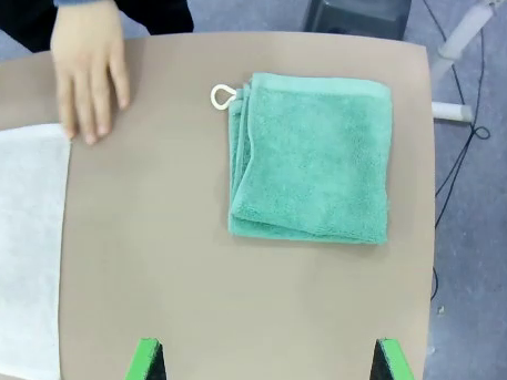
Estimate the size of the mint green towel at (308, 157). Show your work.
Real size: about 17.1 cm
Edges: (230, 154), (386, 161)
Size in the image = sqrt((386 - 230)^2 + (161 - 154)^2) = 156 px
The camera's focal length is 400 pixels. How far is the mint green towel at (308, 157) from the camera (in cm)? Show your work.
Distance = focal length * real size / size in the image = 400 * 17.1 / 156 = 43.8 cm
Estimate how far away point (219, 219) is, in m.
0.45
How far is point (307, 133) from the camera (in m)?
0.42
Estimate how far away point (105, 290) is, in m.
0.46
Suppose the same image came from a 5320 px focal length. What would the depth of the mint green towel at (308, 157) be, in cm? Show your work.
Distance = focal length * real size / size in the image = 5320 * 17.1 / 156 = 583.2 cm
